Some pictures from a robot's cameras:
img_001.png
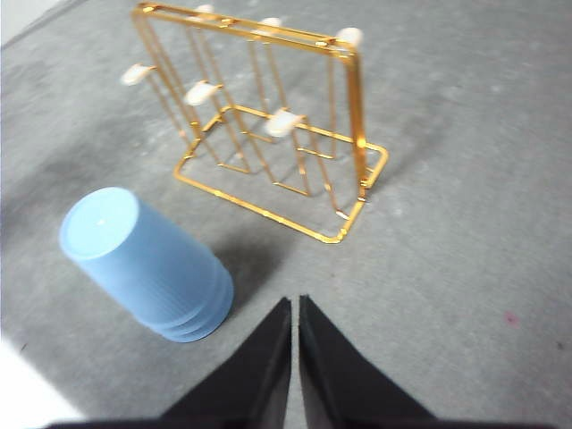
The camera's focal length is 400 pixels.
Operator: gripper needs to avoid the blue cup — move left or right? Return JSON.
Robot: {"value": "right"}
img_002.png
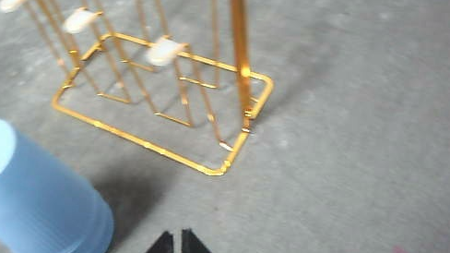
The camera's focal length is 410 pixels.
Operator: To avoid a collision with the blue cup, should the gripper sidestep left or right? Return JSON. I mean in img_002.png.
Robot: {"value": "right"}
